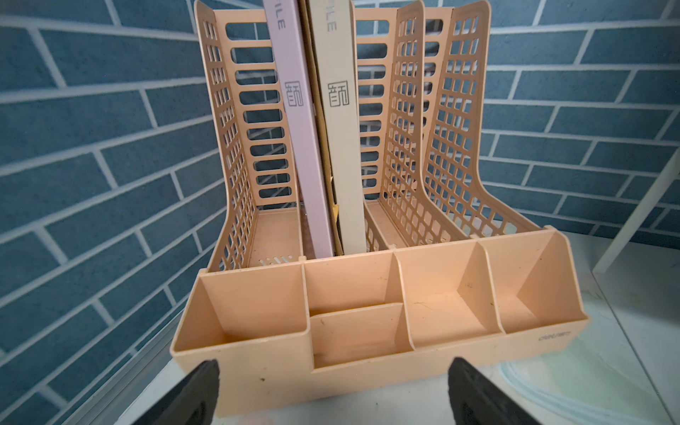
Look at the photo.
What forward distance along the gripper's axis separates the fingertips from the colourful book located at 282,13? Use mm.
approx. 94 mm
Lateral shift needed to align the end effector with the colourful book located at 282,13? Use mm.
left by 27 mm
